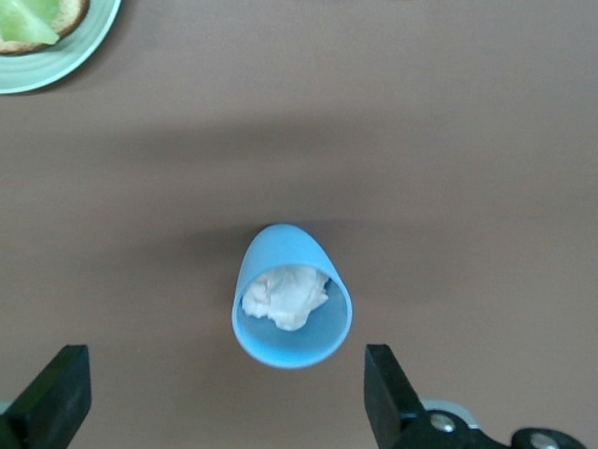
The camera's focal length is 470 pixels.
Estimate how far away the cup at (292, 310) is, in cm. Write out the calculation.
Physical size ≈ 10.7 cm
Edges: (292, 225), (292, 368)
Apparent size = 368 - 225 = 143 px
Depth = focal length · physical size / apparent size = 470 · 10.7 / 143 = 35.2 cm
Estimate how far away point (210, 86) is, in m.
0.367
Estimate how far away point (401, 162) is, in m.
0.387
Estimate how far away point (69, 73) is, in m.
0.361
